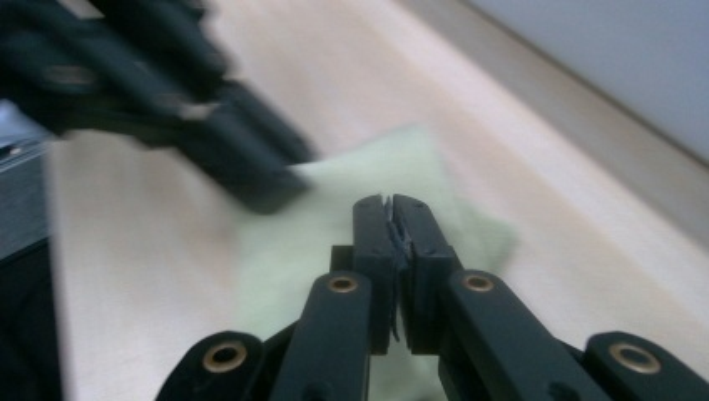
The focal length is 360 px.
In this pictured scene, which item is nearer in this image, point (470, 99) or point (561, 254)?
point (561, 254)

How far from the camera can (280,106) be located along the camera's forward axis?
188mm

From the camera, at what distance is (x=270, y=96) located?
0.193m

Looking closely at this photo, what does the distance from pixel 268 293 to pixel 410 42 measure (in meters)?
0.156

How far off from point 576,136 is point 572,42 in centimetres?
4.3

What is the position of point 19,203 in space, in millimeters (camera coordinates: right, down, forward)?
(-933, 8, 1006)

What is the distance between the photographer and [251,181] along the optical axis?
0.391ft

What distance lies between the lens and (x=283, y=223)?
0.490ft

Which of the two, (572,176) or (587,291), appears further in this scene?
(572,176)

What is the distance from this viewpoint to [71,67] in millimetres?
85

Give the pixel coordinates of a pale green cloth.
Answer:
[335,243]

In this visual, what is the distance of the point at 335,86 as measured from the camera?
192 mm

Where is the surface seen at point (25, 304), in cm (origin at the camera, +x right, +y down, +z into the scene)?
(-22.7, 7.2, 25.0)

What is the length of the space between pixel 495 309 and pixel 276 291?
87mm

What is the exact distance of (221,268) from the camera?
0.144 meters

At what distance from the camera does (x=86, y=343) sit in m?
0.133

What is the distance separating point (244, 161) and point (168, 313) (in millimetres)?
69

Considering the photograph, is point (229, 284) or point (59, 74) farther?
point (229, 284)
